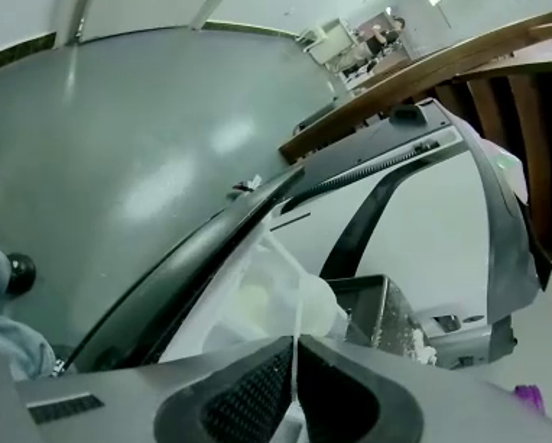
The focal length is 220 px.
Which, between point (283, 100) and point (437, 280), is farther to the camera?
point (283, 100)

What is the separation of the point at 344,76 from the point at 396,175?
4611 mm

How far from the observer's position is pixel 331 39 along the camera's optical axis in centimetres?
303.5

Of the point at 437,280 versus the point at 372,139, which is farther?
the point at 372,139

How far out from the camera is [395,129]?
1.866ft

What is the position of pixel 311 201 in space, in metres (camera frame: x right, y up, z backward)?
(0.104, 0.058, -0.633)

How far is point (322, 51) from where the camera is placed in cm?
321.1

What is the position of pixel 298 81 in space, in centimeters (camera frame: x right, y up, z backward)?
(24.4, 168.5, -237.7)

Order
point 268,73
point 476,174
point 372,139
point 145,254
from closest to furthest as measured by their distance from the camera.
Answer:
point 476,174 < point 372,139 < point 145,254 < point 268,73

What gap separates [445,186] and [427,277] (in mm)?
190

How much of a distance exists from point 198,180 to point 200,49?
1.126 m

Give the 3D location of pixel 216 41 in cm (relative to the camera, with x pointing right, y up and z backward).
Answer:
(-53.6, 153.0, -155.2)

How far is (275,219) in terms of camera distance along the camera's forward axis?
2.388ft

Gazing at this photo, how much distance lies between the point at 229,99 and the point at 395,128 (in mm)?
1276

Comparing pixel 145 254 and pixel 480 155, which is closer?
pixel 480 155

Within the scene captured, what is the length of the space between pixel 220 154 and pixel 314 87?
7.047 feet

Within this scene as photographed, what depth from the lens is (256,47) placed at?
78.39 inches

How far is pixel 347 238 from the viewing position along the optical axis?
480 mm

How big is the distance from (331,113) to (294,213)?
1.039m

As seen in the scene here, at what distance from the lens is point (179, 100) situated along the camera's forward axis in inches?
45.59

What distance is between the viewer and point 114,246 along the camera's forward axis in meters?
0.747

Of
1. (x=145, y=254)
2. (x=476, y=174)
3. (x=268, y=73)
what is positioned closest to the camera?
(x=476, y=174)

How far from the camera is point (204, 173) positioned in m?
1.150
